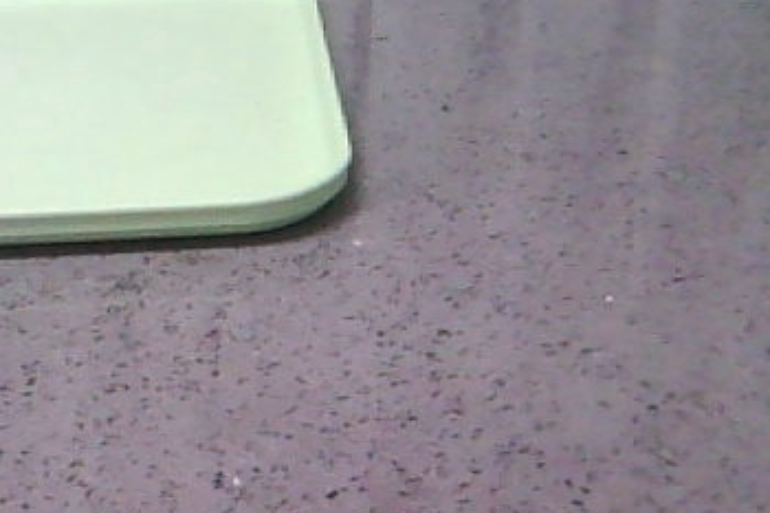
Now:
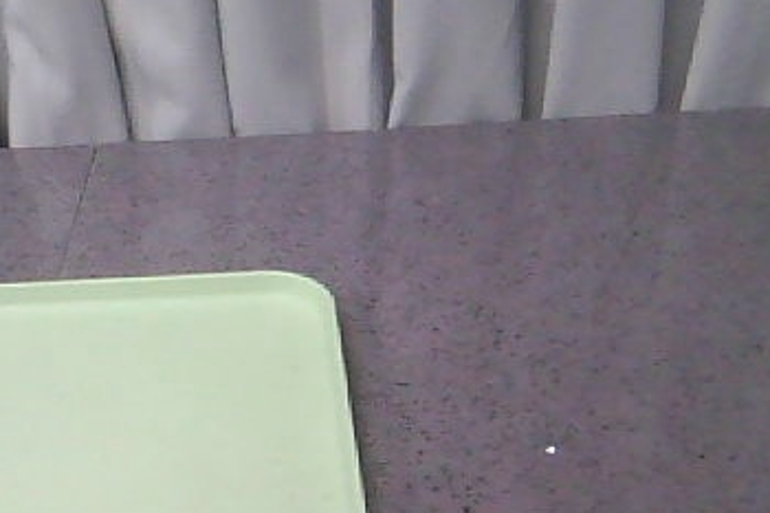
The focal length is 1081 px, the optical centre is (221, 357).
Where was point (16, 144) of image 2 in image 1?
out of view
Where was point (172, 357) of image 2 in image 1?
[138, 27]
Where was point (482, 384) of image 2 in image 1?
[466, 36]
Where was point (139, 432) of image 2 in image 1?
[99, 71]
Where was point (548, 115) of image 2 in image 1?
out of view
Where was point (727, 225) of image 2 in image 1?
out of view
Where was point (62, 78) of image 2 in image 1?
out of view
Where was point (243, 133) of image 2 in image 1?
out of view
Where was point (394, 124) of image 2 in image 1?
out of view
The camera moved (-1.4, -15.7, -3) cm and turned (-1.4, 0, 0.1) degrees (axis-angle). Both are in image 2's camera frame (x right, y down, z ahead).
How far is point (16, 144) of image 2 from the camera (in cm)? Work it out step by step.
In image 1: out of view, so can't triangulate
Depth ≈ 73.4 cm
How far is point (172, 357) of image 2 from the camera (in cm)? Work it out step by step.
In image 1: (138, 27)
Lens distortion: small
Without the rotation = (138, 27) rotated by (1.4, 0, -0.1) degrees = (137, -2)
Parallax in y = -2 − 357 = -359 px
Pixels from centre = -2 − 357 = -359 px
Depth = (focal length × move down − pixels from centre × move ahead) ÷ parallax = (1081 × (-15.7) − (-359) × (-3)) ÷ (-359) = (-16971.7 − 1077) ÷ (-359) = -18048.7 ÷ (-359) = 50.3 cm
